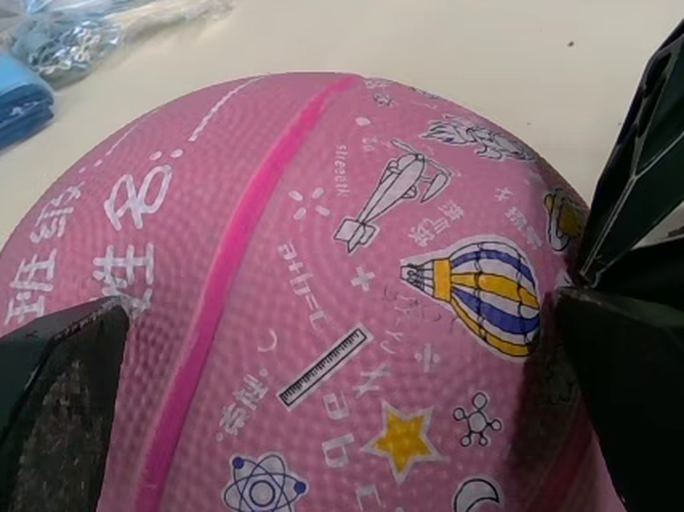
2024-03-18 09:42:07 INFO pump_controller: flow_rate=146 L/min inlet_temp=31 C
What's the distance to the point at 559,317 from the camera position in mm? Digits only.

104

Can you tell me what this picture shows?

A pink ball covered in science and school-themed doodles and Chinese characters sits between dark gripper fingers on a pale surface.

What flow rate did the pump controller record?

146 L/min

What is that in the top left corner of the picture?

It looks like some blue items alongside crinkly clear plastic packaging.

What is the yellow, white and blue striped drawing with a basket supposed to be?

It is a drawing of a hot air balloon.

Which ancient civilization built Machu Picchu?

The Inca

